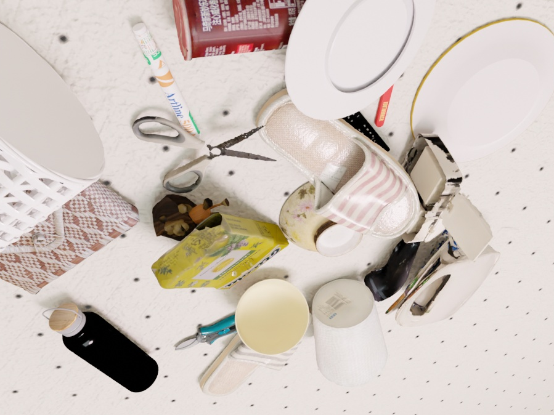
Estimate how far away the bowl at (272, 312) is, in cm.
91.0
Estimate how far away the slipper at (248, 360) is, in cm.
102.0
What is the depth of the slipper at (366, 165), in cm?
71.8
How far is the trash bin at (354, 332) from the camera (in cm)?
99.5
